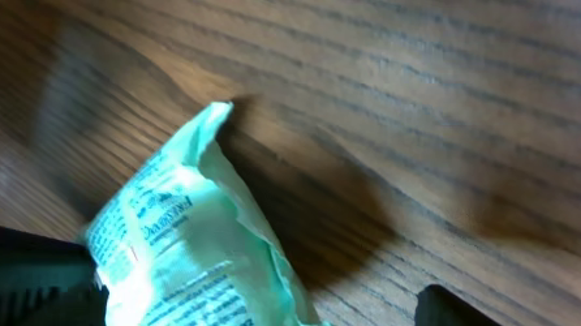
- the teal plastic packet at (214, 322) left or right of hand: Left
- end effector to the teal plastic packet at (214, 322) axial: 11 millimetres
